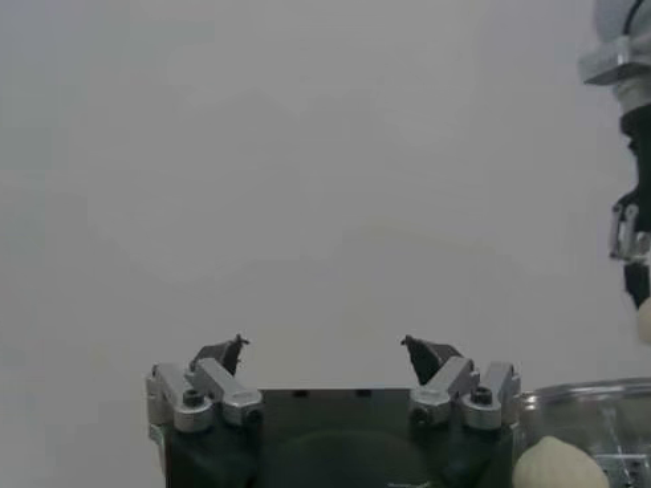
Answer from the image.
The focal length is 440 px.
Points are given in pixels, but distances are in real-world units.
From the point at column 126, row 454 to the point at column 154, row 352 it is 0.154 meters.
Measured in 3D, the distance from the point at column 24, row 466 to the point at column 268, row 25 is 0.758 meters.
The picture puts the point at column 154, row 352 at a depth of 0.634 meters.
